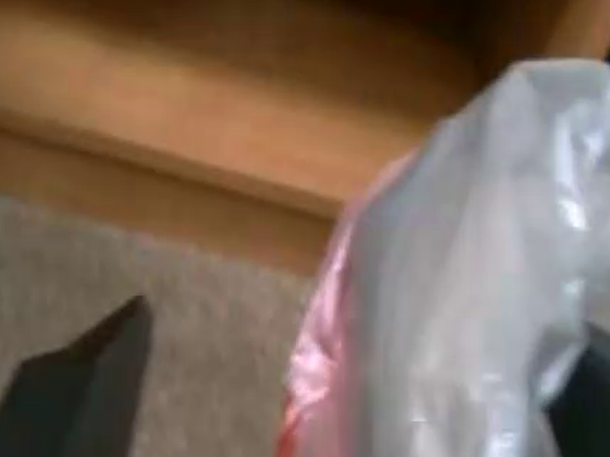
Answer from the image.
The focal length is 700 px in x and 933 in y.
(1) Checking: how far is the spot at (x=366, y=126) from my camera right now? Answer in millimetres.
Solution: Around 502 mm.
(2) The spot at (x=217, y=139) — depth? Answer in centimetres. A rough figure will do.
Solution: Around 46 cm.
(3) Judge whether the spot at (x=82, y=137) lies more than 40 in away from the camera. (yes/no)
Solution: No.
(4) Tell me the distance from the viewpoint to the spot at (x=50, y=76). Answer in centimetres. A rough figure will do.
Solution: Around 46 cm.
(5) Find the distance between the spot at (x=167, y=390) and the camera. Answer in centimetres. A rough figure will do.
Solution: Around 42 cm.
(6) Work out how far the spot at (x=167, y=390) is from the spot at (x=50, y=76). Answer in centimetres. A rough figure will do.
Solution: Around 18 cm.
